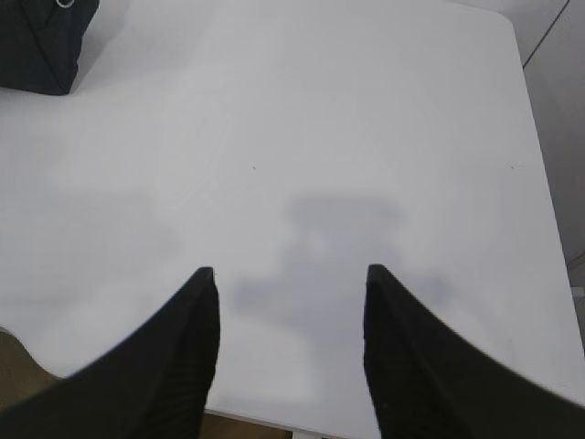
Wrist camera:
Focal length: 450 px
Q: wrist view, fingers at the bag @ (41, 31), up or down?
A: up
Q: how far till the fingertips are even with the bag @ (41, 31)
A: about 32.1 cm
Q: What lateral offset separates the bag @ (41, 31) from the gripper's fingertips?
A: 20.8 cm to the left
